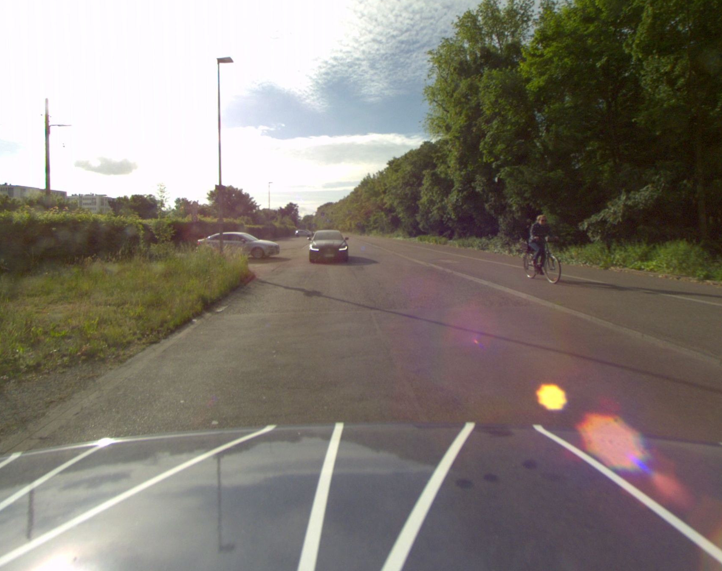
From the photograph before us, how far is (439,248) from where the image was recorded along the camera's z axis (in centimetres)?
1940

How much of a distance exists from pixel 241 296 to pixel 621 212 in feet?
41.4

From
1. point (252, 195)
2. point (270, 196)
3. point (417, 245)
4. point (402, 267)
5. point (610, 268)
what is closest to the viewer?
point (610, 268)

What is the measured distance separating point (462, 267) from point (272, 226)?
46566 mm

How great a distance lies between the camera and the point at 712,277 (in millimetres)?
8002

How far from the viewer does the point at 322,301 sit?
357 inches

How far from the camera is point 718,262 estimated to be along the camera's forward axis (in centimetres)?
903

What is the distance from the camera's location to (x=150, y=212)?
70135mm

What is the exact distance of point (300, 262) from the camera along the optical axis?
18749mm

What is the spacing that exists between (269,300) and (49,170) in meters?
17.0

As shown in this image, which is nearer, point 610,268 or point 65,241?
point 610,268

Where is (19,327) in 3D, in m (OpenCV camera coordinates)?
(-5.04, 0.61, 5.57)

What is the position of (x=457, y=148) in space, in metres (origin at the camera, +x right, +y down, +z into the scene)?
(5.62, -8.04, 22.08)

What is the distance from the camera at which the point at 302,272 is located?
49.8 feet

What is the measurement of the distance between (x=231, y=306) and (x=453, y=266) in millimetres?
6779

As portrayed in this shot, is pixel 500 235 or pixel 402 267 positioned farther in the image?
pixel 500 235

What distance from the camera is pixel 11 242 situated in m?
10.8

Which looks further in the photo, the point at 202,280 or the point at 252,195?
the point at 252,195

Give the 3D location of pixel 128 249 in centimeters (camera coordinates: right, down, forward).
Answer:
(-1069, -165, 1706)

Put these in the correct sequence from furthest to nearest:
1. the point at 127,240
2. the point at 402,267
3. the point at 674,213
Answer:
the point at 127,240 > the point at 674,213 > the point at 402,267

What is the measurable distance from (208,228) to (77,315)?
2296 centimetres

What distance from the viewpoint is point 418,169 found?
135 ft

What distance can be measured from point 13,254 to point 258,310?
901 centimetres
